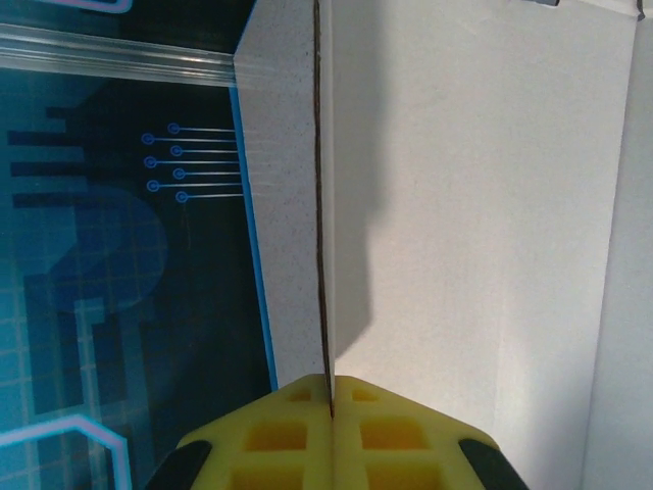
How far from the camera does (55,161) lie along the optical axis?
541mm

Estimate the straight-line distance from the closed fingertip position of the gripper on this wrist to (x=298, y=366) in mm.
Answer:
405

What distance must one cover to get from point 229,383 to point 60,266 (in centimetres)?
28.2

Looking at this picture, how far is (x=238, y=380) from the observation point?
23.74 inches

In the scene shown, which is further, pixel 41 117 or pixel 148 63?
pixel 148 63

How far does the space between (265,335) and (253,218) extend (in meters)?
0.184

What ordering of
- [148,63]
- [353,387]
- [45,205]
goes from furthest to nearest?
[148,63] → [45,205] → [353,387]

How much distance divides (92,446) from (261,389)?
231 mm

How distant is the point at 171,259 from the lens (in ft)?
1.929

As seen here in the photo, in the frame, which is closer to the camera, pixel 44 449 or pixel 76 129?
pixel 44 449

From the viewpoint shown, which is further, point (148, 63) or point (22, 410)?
point (148, 63)

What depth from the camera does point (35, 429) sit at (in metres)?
0.487

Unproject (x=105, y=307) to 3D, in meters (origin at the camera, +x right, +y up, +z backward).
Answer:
(-0.303, -0.080, -0.541)

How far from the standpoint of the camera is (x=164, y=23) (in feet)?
1.845

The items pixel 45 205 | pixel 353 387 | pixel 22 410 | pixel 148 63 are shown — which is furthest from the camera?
pixel 148 63

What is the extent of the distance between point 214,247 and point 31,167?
0.262 meters

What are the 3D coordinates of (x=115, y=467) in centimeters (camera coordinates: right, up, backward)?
(-27.7, -28.5, -51.7)

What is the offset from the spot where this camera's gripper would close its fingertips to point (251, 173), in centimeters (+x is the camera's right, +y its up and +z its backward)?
(-11.2, 14.5, -48.7)

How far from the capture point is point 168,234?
59.2 cm

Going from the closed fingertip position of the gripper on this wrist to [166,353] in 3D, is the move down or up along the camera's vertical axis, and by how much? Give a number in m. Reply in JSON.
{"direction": "down", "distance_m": 0.114}

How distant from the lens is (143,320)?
0.559 m

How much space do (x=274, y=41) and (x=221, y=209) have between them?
0.271 meters

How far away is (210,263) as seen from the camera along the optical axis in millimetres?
612

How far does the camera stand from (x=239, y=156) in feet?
2.154

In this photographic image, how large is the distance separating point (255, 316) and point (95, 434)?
0.259 metres

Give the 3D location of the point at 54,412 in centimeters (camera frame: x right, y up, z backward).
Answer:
(-34.5, -20.6, -49.8)

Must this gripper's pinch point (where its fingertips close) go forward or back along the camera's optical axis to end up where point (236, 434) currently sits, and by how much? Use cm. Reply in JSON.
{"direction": "back", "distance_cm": 2.8}
